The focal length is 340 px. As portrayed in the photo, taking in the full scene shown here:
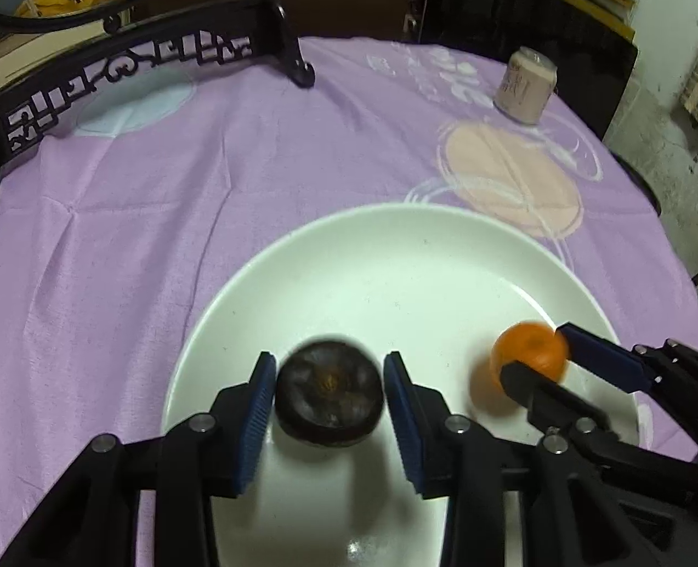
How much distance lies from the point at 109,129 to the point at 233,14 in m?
0.181

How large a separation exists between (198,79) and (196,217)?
0.236m

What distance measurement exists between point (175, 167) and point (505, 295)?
25.9 centimetres

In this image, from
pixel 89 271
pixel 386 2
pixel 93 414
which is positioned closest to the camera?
pixel 93 414

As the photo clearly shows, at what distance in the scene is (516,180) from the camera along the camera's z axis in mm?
277

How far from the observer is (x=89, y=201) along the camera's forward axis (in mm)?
204

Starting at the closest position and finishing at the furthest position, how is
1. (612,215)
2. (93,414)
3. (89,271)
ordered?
(93,414) < (89,271) < (612,215)

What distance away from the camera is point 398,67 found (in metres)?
0.376

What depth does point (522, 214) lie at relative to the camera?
10.01 inches

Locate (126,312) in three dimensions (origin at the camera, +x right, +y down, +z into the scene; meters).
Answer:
(-0.129, 0.018, 0.165)

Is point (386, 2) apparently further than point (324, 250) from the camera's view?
Yes

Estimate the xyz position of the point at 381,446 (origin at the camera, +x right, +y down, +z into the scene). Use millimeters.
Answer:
(16, 78, 148)

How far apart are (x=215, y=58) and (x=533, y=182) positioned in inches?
14.28

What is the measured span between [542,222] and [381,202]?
0.473ft

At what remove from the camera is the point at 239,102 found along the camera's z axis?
0.949ft

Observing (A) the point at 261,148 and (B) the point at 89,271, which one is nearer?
(B) the point at 89,271

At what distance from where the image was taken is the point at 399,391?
9.9 centimetres

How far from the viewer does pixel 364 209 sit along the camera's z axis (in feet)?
0.593

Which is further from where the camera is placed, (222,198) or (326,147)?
(326,147)

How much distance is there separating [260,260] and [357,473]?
0.111m

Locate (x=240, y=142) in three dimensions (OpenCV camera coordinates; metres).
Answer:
(-0.089, -0.116, 0.251)

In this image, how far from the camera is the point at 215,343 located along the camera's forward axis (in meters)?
0.137

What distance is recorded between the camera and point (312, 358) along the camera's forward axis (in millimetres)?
113
